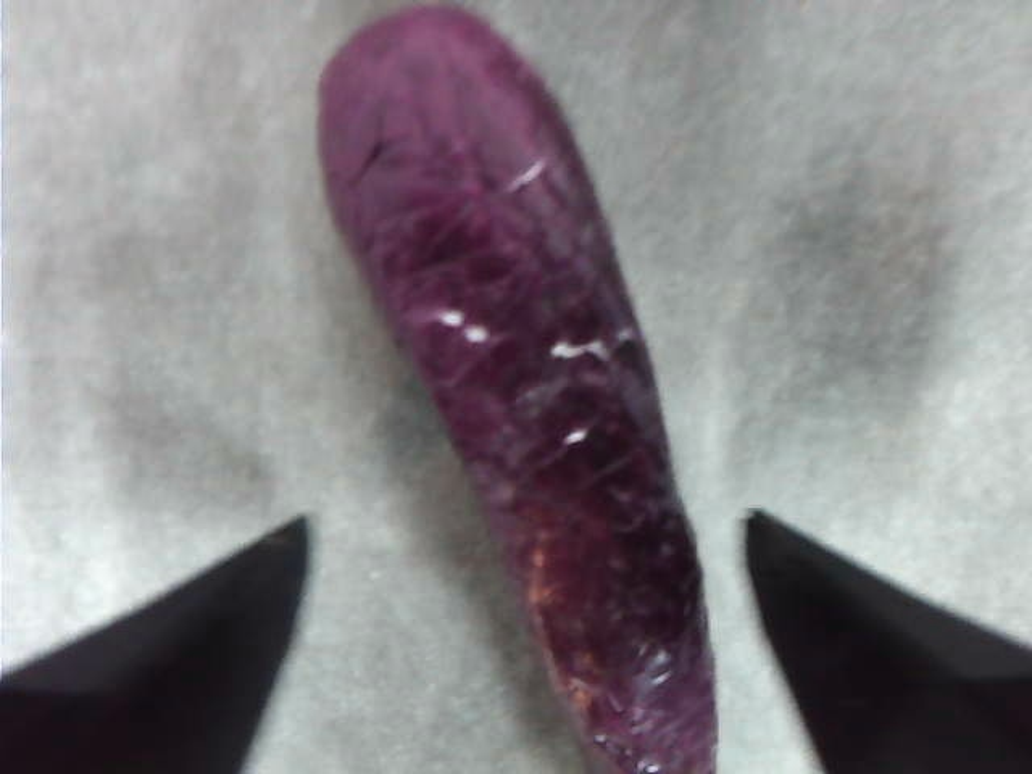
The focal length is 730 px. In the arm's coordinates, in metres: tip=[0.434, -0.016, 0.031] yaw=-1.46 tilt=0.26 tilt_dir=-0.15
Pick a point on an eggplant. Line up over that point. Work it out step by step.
Eggplant: at (499, 389)
Spot straight below the gripper: (527, 536)
Offset right in the image: about -0.006 m
Offset up in the image: about 0.029 m
Image right, in the arm's axes = (cos(yaw), sin(yaw)) = (cos(-1.46), sin(-1.46)) = (0.111, -0.994)
Image up, in the arm's axes = (-sin(yaw), cos(yaw)) = (0.994, 0.111)
Move = offset right * image right + offset up * image up = -0.006 * (0.111, -0.994) + 0.029 * (0.994, 0.111) = (0.028, 0.009) m
Goal = tip + move = (0.434, -0.016) + (0.028, 0.009) = (0.462, -0.007) m
Distance to move = sqrt(0.028^2 + 0.009^2) = 0.029 m
Lined up to begin with (within 0.02 m)? 0.029 >= 0.02, so no
